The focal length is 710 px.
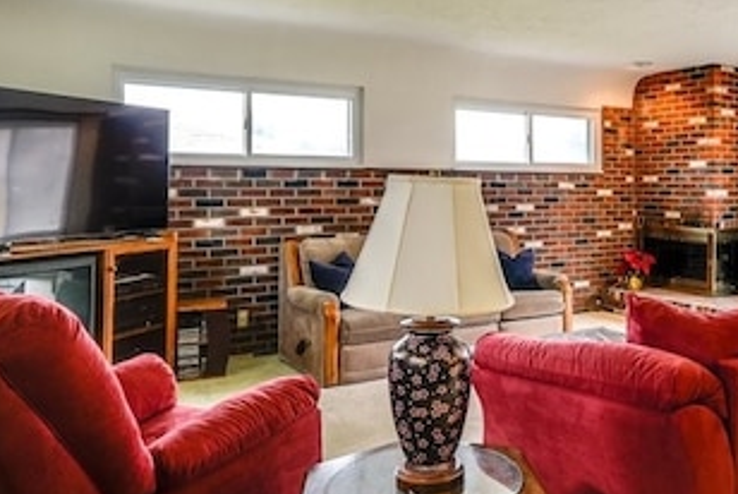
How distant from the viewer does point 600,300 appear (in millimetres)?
6647

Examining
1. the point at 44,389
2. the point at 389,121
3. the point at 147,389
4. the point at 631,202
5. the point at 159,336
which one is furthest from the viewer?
the point at 631,202

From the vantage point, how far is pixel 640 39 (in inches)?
194

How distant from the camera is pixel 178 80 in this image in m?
5.13

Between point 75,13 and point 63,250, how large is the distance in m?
1.58

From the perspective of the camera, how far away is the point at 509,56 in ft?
19.4

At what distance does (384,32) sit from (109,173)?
205 centimetres

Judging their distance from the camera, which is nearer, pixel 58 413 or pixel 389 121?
pixel 58 413

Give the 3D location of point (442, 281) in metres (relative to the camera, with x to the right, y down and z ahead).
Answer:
(0.18, 0.08, 1.64)

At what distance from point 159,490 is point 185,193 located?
3548 mm

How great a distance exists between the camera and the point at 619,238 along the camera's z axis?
672 cm

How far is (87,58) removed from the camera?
488 centimetres

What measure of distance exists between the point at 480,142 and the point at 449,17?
1.68 metres

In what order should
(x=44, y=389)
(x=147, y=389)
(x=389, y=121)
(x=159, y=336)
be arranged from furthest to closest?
(x=389, y=121), (x=159, y=336), (x=147, y=389), (x=44, y=389)

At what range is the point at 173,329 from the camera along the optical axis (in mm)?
4702

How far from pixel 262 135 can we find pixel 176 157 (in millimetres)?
604

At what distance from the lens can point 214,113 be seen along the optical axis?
5.27m

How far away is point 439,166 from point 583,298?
6.58ft

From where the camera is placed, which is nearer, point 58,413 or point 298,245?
point 58,413

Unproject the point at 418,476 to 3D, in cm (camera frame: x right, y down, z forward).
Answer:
(13, 54, 174)

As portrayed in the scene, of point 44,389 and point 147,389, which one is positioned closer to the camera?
point 44,389

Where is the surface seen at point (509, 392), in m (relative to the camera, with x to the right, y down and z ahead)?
(0.45, 0.45, 2.21)

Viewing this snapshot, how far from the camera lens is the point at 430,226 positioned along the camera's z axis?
1.68 metres
